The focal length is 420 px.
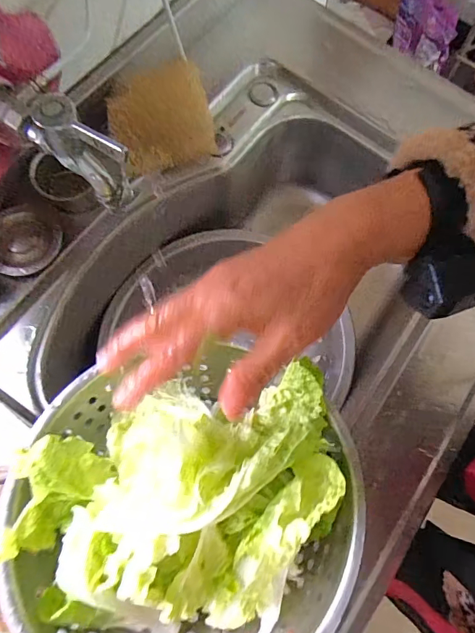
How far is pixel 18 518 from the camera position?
13.09 inches

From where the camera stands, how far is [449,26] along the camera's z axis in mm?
1209

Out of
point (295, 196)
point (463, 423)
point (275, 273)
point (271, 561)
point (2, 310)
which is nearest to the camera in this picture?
point (275, 273)

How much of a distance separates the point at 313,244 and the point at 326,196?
1.717 feet

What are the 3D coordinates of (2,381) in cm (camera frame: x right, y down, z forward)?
(-29.3, 8.4, 59.0)

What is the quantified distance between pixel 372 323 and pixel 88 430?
1.206 ft

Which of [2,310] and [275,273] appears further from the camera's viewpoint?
[2,310]

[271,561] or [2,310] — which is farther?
[2,310]

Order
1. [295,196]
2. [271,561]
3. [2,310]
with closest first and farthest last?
[271,561] → [2,310] → [295,196]

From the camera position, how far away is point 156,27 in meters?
0.536

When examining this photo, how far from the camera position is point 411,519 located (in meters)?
0.424

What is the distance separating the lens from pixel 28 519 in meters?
0.343

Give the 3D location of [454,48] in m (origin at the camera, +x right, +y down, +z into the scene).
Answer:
(0.695, -0.840, 1.247)

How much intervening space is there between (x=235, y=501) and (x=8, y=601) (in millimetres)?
171

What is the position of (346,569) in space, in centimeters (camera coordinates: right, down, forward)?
(9.0, 19.8, 32.2)

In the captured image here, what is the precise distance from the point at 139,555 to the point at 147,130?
1.429 feet

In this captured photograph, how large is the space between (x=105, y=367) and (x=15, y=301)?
10.70 inches

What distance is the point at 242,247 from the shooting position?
0.647m

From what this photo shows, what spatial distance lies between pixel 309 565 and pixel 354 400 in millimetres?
205

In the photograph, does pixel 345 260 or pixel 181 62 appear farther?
pixel 181 62

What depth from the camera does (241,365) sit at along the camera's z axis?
24.3 cm

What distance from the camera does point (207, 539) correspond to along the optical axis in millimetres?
324

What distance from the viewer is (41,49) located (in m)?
0.368
